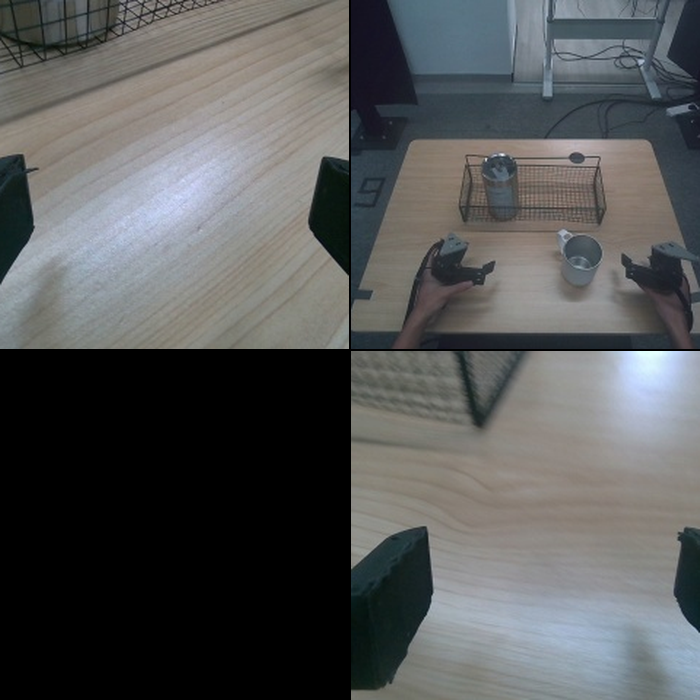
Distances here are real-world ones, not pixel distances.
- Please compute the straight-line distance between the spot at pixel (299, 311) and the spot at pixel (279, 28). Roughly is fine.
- Roughly 21 centimetres.
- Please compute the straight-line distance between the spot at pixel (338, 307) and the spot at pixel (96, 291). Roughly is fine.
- Roughly 10 centimetres.
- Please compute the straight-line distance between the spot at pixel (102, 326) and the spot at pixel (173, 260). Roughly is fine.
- Roughly 4 centimetres.
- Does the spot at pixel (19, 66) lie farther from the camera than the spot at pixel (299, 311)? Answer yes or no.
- Yes.
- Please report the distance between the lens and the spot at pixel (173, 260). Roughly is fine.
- Roughly 13 centimetres.
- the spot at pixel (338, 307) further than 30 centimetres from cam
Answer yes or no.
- No.
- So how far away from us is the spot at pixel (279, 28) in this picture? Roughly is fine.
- Roughly 25 centimetres.
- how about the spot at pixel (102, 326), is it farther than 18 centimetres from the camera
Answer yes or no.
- No.
